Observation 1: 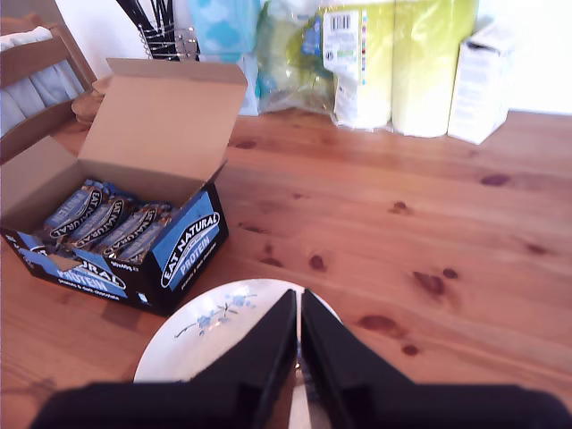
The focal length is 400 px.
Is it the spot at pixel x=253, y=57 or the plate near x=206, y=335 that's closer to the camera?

plate near x=206, y=335

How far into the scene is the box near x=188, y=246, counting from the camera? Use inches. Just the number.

18.3

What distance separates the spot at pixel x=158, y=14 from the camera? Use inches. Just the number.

32.5

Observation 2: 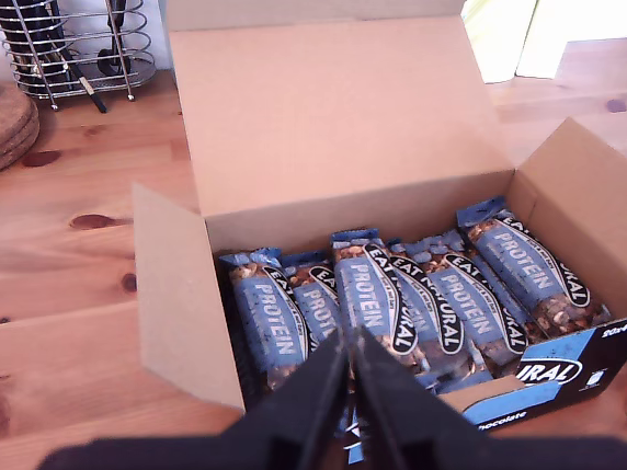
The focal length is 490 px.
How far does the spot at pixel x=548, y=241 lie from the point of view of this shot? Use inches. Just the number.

13.4

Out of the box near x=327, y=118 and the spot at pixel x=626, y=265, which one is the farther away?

box near x=327, y=118

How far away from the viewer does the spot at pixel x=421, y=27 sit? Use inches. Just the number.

15.2

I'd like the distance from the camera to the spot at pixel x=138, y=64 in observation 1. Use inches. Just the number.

22.7

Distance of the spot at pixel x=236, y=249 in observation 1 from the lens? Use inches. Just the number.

20.8

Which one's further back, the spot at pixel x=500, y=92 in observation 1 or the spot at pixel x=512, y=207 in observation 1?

spot at pixel x=500, y=92 in observation 1

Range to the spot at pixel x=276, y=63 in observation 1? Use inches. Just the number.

29.8

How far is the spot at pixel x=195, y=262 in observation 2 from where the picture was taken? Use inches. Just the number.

10.6

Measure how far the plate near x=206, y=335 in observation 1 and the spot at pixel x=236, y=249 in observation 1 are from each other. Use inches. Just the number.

5.4

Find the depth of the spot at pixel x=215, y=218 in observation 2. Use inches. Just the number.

12.4

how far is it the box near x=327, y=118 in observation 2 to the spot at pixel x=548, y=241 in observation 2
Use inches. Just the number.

7.0

